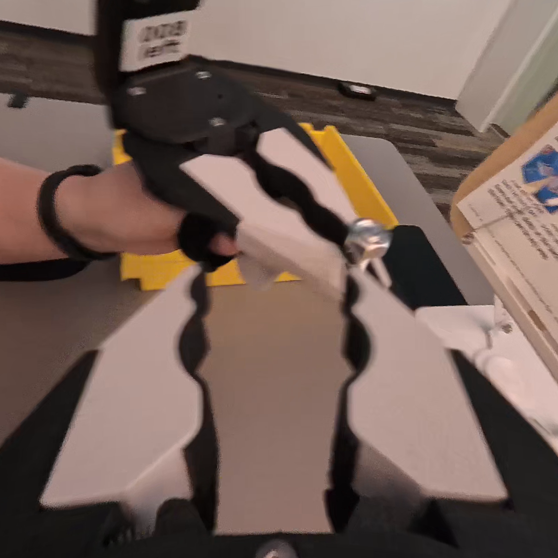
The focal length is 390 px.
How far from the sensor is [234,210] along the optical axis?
0.167 metres

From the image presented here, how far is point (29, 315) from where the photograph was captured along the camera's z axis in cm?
37.3

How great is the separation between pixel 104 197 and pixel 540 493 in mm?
255

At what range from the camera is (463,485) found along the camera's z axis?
0.062m

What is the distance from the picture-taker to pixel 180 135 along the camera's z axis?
0.602 ft

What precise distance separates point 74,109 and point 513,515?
2.422 ft

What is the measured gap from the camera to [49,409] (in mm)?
76

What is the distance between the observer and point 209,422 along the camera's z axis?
7.5 cm

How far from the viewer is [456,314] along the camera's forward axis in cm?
50.7

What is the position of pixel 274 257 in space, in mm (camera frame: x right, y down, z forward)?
(-2, -9, 168)

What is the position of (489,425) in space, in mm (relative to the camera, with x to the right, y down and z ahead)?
(40, 28, 72)

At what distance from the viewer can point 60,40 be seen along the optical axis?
242.8 cm

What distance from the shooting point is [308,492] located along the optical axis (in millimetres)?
320

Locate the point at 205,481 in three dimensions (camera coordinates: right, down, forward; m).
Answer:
(-0.015, 0.042, 0.076)
